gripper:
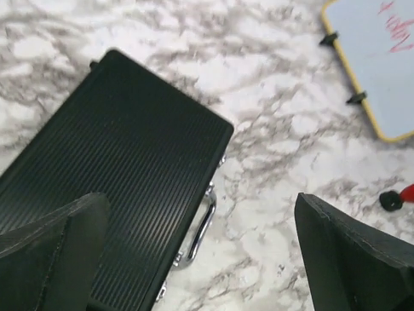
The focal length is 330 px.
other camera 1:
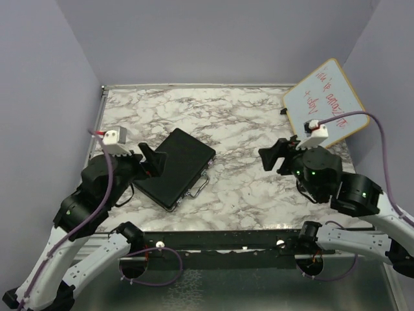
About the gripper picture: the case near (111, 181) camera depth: 38 cm.
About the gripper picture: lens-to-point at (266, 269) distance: 49 cm.
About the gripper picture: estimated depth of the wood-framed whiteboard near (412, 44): 66 cm.
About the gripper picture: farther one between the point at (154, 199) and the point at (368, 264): The point at (154, 199).
